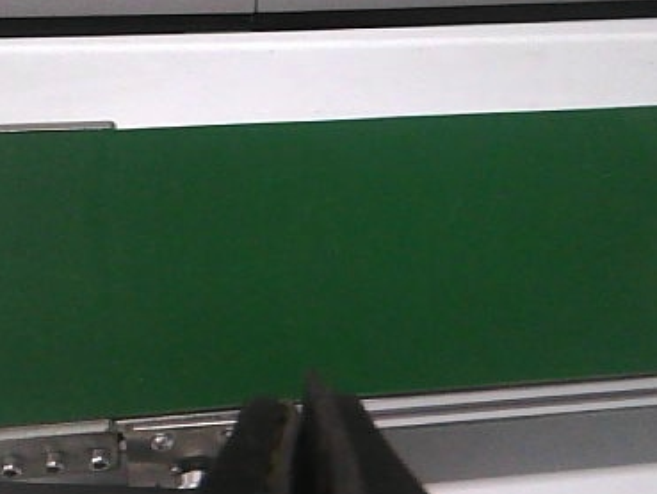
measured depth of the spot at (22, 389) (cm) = 29.9
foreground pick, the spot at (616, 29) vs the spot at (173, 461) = spot at (173, 461)
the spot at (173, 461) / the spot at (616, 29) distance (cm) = 44.0
